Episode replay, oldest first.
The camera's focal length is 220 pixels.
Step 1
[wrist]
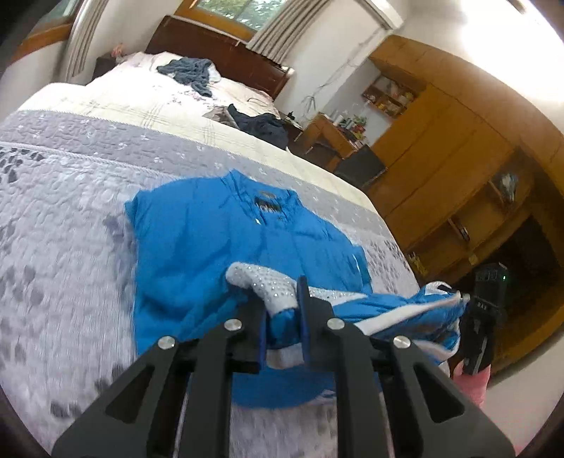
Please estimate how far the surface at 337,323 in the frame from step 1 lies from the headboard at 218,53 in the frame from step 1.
The distance of the surface at 337,323 in the frame from step 1 from the headboard at 218,53 in the frame from step 1 is about 274.9 cm.
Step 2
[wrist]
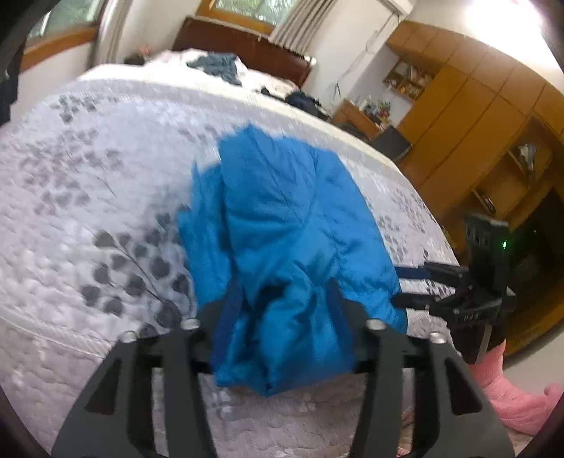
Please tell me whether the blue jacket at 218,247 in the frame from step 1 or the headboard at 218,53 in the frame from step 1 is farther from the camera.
Depth comparison of the blue jacket at 218,247 in the frame from step 1 and the headboard at 218,53 in the frame from step 1: the farther is the headboard.
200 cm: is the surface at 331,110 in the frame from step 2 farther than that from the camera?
yes
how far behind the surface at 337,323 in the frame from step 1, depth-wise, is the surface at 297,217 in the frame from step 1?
The additional distance from the camera to the surface at 297,217 in the frame from step 1, beyond the surface at 337,323 in the frame from step 1, is 39.6 cm.
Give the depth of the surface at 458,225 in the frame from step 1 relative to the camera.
The range from the camera to the surface at 458,225 in the frame from step 1 is 134.2 cm.
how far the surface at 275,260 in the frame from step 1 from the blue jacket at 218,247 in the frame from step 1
Taking depth into account, the surface at 275,260 in the frame from step 1 and the blue jacket at 218,247 in the frame from step 1 are 9.6 cm apart.
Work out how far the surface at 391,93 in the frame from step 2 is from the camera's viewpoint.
The camera depth at the surface at 391,93 in the frame from step 2 is 254.2 cm.
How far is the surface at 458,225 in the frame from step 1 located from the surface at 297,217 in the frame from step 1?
In the real scene, the surface at 458,225 in the frame from step 1 and the surface at 297,217 in the frame from step 1 are separated by 164.4 cm, point to point.
